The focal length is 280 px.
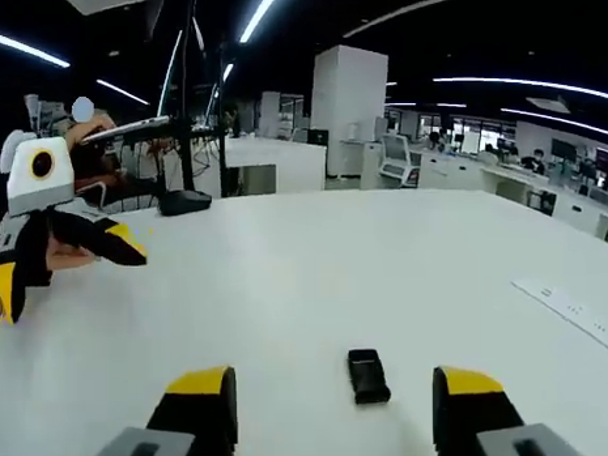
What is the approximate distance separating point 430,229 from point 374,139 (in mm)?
4131

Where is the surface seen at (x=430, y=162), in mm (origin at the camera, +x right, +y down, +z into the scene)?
(1359, -743, 2732)

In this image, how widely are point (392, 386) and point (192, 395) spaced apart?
117 mm

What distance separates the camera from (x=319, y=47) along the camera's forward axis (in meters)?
4.550

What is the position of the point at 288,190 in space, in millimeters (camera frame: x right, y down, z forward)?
(-123, -291, 2106)

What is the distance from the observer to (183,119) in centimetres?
76.6

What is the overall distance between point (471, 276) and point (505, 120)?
5676 mm

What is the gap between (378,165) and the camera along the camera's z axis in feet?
11.630

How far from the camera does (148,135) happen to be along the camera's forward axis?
68.5 centimetres

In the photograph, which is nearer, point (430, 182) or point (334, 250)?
point (334, 250)

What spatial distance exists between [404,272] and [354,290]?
7.1 cm

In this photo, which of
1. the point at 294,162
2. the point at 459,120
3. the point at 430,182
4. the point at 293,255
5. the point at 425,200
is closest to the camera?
the point at 293,255

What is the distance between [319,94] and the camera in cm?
480.3

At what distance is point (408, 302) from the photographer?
8.86 inches

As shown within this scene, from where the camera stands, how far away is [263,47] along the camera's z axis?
4594mm

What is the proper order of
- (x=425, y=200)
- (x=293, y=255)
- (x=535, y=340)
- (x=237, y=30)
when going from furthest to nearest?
(x=237, y=30) → (x=425, y=200) → (x=293, y=255) → (x=535, y=340)

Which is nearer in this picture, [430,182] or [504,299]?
[504,299]

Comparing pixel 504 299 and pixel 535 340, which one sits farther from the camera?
pixel 504 299

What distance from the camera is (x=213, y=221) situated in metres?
0.419

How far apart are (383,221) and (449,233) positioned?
111mm

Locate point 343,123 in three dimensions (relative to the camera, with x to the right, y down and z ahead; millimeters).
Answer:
(638, -1825, 4518)

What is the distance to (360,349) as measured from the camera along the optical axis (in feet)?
0.541

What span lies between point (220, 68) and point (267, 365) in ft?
5.507
